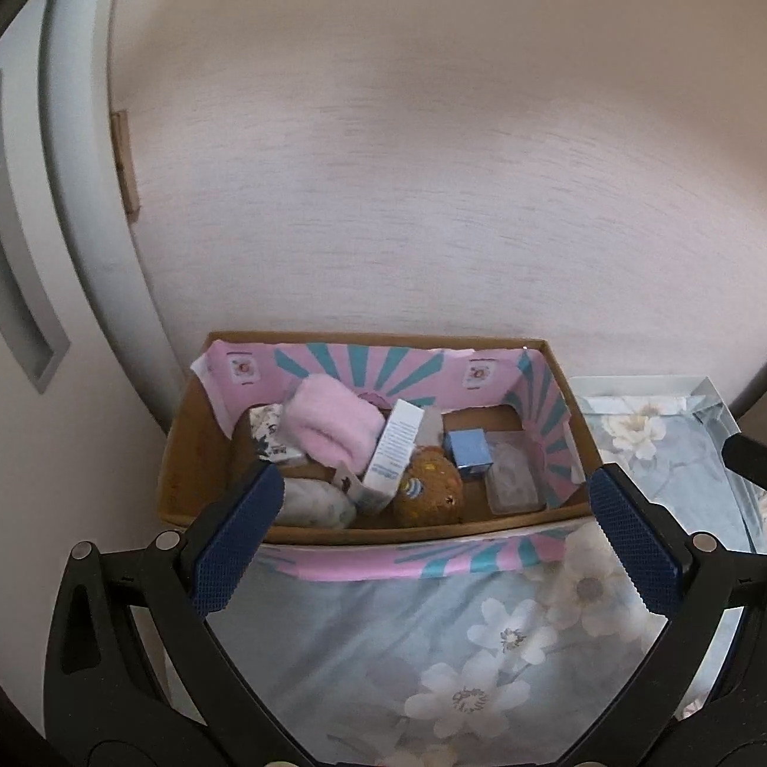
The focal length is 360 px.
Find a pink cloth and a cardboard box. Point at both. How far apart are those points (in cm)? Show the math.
Pink cloth: at (337, 427), depth ≈ 28.9 cm
Cardboard box: at (202, 462), depth ≈ 25.8 cm
Offset across the image ≈ 12.2 cm
Depth offset = 28.9 − 25.8 = 3.1 cm
Straight-line distance = √(offset across the image² + depth offset²) = √(12.2² + 3.1²) = 12.6 cm
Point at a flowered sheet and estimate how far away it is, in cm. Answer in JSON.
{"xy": [484, 666], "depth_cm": 25.0}
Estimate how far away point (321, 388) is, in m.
0.297
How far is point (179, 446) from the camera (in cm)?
22.8
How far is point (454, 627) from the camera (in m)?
0.269
